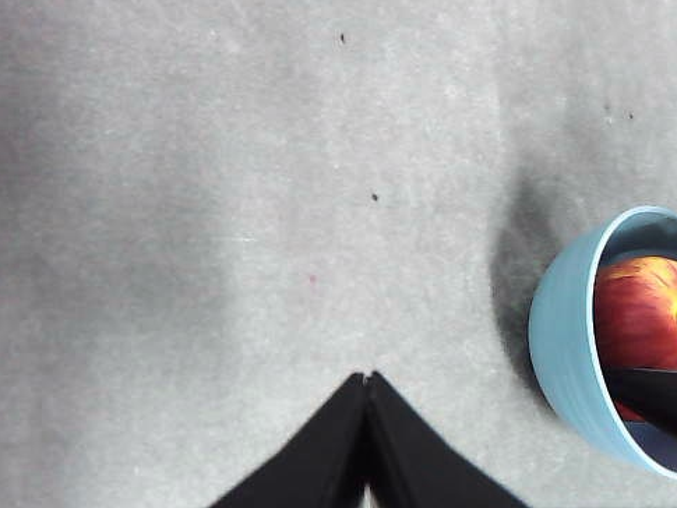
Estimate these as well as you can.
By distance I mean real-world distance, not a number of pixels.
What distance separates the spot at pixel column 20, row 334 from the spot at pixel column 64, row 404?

0.024 metres

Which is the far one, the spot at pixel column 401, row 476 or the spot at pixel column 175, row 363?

the spot at pixel column 175, row 363

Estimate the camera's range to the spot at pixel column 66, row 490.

0.188 metres

